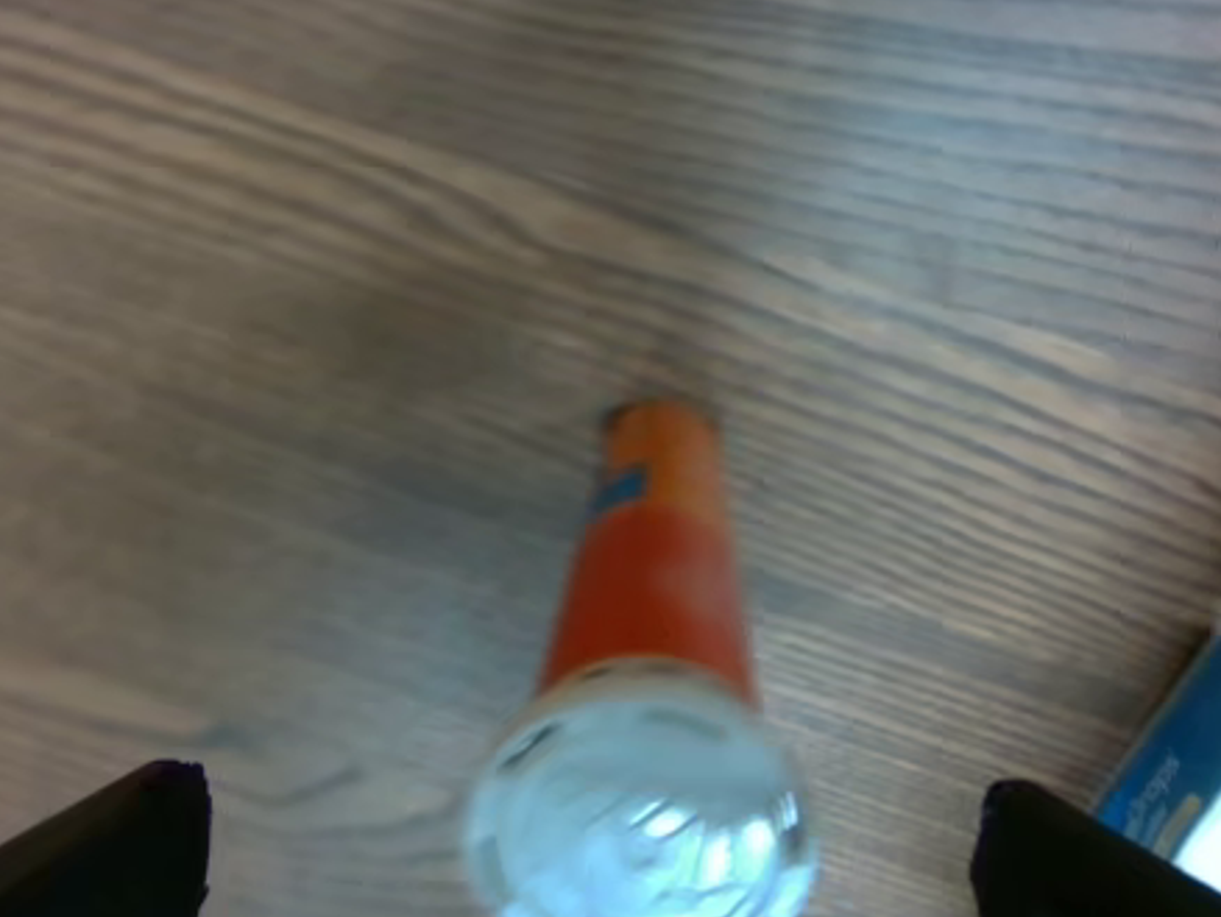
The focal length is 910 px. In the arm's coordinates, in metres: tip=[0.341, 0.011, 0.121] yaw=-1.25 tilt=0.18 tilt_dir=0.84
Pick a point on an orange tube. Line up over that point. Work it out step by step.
Orange tube: pixel (645, 558)
Where the gripper would land: (582, 814)
Error right in the picture: about 0.005 m
Error up in the picture: about 0.015 m
Picture right, in the arm's axes = (cos(yaw), sin(yaw)) = (cos(-1.25), sin(-1.25)) = (0.315, -0.949)
Picture up, in the arm's axes = (-sin(yaw), cos(yaw)) = (0.949, 0.315)
Move = error right * picture right + error up * picture up = 0.005 * (0.315, -0.949) + 0.015 * (0.949, 0.315) = (0.016, 0.000) m
Goal = tip + move = (0.341, 0.011) + (0.016, 0.000) = (0.357, 0.011) m
Distance to move = sqrt(0.016^2 + 0.000^2) = 0.016 m
Lined up before the move (within 0.02 m)? 0.016 < 0.02, so yes
